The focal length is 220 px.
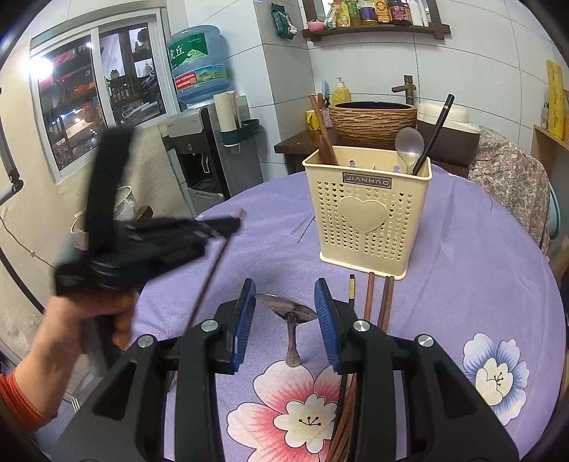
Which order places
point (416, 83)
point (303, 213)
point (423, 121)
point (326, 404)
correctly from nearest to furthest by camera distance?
point (326, 404) → point (303, 213) → point (423, 121) → point (416, 83)

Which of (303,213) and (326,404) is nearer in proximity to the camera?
(326,404)

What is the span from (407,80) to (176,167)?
4.077ft

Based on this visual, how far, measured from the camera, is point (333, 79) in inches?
38.59

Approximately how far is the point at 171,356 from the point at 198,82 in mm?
1006

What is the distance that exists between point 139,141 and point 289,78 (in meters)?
0.793

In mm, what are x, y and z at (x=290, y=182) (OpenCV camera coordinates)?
(12, -119, 549)

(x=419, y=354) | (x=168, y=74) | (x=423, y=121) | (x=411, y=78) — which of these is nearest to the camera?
(x=419, y=354)

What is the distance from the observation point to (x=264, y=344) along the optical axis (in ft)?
0.761

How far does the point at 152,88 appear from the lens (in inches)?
33.52

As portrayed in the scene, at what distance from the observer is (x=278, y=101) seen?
0.871 m

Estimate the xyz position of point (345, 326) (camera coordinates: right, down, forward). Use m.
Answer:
(0.025, 0.040, 0.081)

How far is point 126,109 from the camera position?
2.560 ft

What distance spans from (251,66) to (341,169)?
90.4cm

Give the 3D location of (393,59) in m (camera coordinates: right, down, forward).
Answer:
(0.533, -0.836, 0.733)

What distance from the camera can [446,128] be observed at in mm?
461

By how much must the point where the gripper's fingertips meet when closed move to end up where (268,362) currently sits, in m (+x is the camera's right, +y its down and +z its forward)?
(-0.020, 0.113, 0.083)

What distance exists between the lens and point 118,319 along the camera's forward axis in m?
0.120

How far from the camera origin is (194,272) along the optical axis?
1.145ft

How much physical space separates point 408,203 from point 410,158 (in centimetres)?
6.4

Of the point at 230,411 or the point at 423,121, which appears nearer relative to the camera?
the point at 230,411

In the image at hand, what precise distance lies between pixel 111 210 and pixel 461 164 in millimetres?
814

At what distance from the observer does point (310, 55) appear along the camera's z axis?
37.20 inches

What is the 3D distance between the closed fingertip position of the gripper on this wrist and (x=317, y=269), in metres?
0.189

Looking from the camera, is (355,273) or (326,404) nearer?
(326,404)

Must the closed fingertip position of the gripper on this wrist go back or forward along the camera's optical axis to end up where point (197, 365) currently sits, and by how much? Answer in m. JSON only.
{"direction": "back", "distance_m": 0.073}

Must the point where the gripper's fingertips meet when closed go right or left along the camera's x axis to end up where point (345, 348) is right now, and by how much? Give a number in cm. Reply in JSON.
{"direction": "right", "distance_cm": 2.2}
